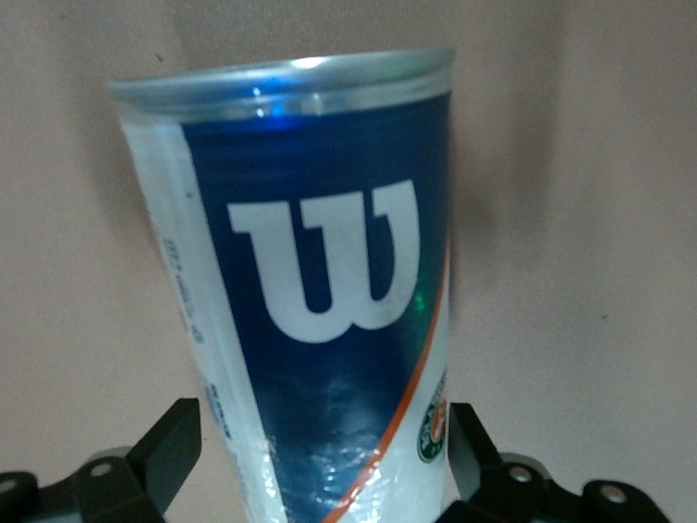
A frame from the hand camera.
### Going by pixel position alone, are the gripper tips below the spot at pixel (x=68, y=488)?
No.

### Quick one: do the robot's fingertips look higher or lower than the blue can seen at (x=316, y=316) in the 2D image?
Lower.

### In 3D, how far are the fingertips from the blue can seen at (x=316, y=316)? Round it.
4 inches.

